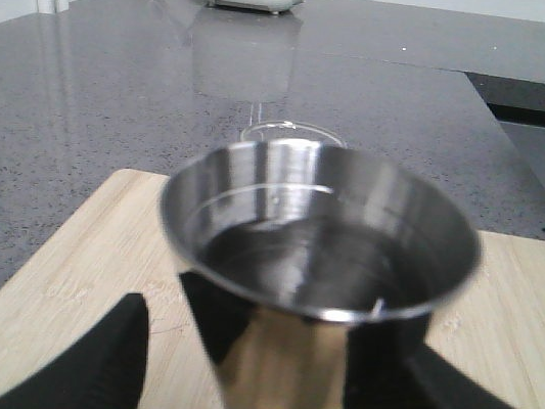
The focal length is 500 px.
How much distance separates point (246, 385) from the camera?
7.3 centimetres

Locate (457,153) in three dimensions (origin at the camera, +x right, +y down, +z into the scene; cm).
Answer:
(16.1, -4.4, 44.6)

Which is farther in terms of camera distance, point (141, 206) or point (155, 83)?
point (155, 83)

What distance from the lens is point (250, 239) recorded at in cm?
9.6

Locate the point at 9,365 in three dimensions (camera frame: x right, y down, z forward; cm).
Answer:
(-9.5, 5.8, 18.2)

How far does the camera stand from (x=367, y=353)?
0.209 ft

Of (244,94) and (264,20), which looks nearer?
(244,94)

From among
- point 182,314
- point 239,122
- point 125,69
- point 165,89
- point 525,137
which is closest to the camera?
point 182,314

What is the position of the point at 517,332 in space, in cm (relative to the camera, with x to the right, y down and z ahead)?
(10.8, 5.6, 23.0)

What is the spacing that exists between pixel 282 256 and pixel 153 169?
0.920ft

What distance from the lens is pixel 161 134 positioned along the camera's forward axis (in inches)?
16.27

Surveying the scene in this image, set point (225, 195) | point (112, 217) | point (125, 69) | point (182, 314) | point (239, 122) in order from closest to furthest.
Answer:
point (225, 195) < point (182, 314) < point (112, 217) < point (239, 122) < point (125, 69)

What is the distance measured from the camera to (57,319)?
0.668 feet

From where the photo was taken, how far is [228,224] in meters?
0.094

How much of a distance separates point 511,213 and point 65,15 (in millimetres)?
669

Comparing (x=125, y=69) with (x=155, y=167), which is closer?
(x=155, y=167)

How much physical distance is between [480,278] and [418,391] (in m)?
0.200

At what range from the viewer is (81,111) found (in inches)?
17.10

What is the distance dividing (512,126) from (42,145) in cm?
62.2

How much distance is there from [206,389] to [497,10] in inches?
48.69

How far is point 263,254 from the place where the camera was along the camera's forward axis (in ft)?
0.313

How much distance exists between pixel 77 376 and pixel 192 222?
29 millimetres

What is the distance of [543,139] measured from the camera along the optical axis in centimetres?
72.3
